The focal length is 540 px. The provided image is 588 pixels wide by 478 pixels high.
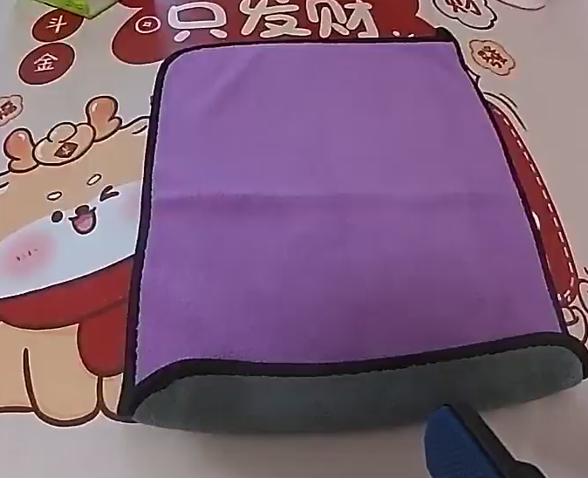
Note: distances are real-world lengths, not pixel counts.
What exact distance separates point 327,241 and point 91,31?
33.0cm

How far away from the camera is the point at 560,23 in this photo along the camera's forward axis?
22.34 inches

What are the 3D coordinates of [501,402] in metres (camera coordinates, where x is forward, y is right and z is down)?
(0.307, 0.132, 0.099)

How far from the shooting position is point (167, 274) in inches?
13.31

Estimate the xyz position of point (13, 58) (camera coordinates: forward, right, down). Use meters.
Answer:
(0.459, -0.271, -0.184)

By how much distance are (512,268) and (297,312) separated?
161 mm

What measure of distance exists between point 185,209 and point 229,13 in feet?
0.829

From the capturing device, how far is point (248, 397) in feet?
0.930

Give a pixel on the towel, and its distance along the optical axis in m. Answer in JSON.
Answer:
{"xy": [329, 202], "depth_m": 0.379}

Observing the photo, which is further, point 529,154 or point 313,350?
point 529,154

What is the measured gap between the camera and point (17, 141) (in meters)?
0.397

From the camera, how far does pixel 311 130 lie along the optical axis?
417 mm

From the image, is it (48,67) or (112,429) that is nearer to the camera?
(112,429)

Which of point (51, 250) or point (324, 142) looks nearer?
point (51, 250)

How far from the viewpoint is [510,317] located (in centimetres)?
34.2

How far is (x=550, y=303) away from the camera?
1.151ft

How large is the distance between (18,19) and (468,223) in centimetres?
49.6

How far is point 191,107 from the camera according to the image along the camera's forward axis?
1.384 ft
